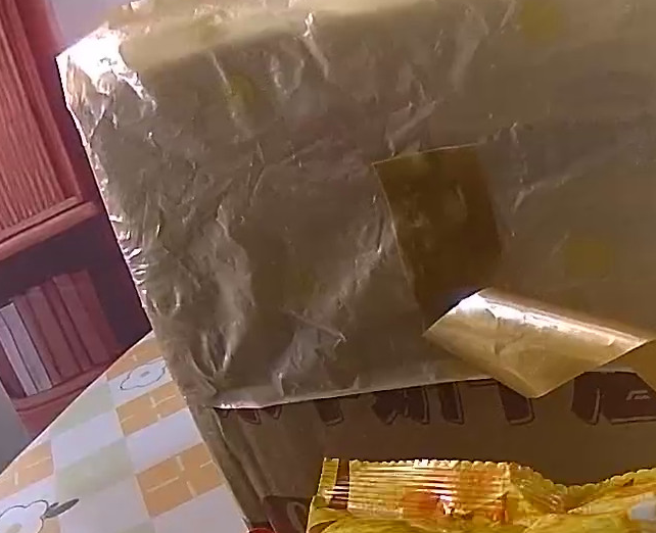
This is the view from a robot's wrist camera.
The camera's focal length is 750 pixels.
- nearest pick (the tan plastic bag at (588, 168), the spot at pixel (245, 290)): The tan plastic bag at (588, 168).
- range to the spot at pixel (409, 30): 174 mm.
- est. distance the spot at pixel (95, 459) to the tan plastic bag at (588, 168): 394 mm.
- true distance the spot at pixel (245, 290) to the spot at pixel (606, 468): 121 mm.
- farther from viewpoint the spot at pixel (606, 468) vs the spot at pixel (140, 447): The spot at pixel (140, 447).
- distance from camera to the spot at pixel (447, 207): 191 mm.
